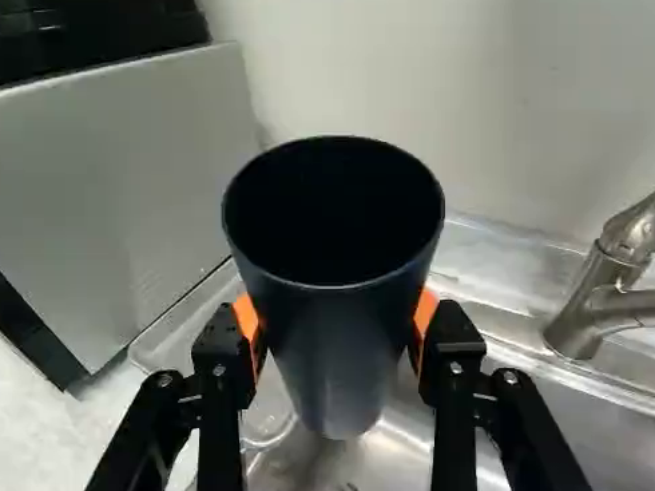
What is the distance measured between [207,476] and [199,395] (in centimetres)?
3.2

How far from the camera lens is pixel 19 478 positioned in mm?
319

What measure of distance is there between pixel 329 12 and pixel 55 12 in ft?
0.975

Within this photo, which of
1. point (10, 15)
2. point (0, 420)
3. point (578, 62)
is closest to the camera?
point (10, 15)

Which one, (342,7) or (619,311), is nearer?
(619,311)

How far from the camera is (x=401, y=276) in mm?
94

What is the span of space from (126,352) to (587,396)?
0.563m

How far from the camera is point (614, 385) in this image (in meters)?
0.360

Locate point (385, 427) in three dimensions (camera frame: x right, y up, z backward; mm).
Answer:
(94, -292, -528)

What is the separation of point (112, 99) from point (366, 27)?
0.307 m

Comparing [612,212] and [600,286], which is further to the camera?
[612,212]

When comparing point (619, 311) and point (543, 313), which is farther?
point (543, 313)

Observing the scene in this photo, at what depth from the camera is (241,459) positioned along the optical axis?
0.333 ft

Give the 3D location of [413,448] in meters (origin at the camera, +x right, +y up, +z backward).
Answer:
(0.134, -0.315, -0.510)

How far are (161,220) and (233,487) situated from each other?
1.188 feet

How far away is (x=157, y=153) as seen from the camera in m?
0.360

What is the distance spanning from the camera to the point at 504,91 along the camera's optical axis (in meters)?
0.365

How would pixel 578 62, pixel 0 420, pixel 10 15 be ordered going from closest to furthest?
pixel 10 15 → pixel 578 62 → pixel 0 420

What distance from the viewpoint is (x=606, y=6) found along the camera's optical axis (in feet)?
0.929

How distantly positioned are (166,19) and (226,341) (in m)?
0.399

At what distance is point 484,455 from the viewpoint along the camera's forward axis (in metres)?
0.488

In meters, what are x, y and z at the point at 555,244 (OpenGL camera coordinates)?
(0.307, 0.002, -0.423)

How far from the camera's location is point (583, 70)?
0.319 m
